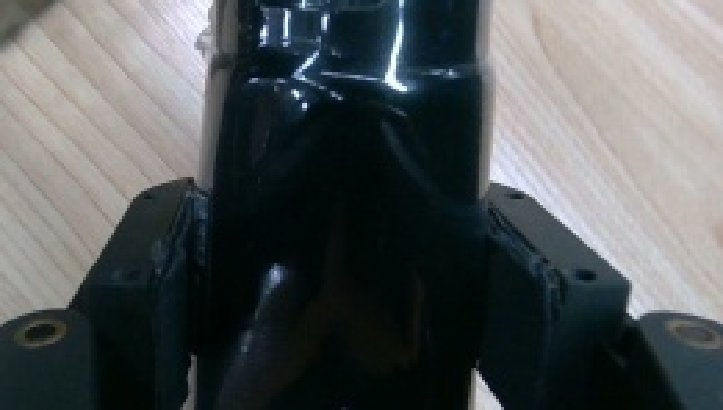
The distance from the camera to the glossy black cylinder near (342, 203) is 7.3 cm.
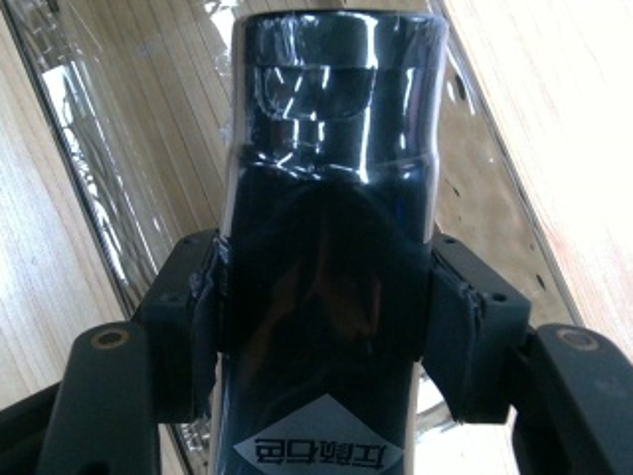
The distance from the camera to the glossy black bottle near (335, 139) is 7.2 cm.
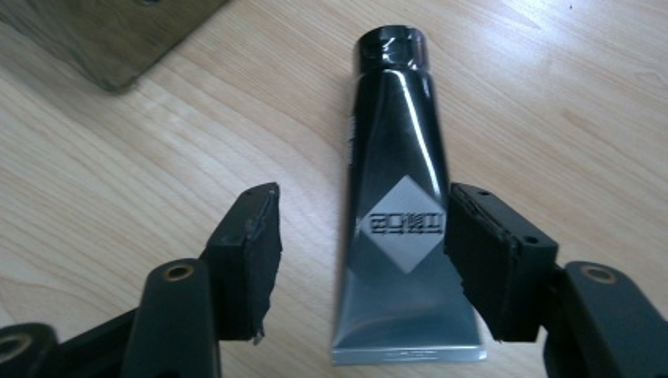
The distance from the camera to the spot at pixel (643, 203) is 17.8 cm.
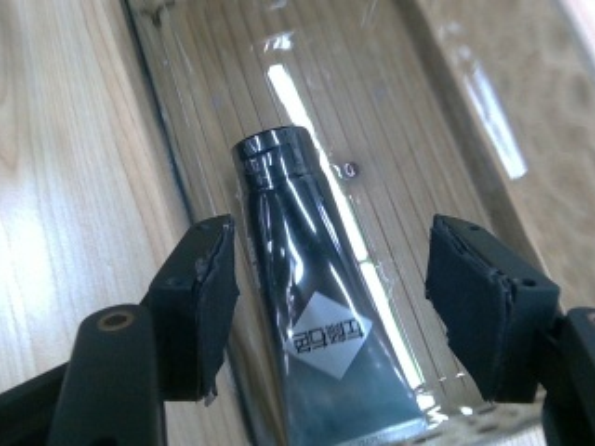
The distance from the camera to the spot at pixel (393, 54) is 22.8 cm.
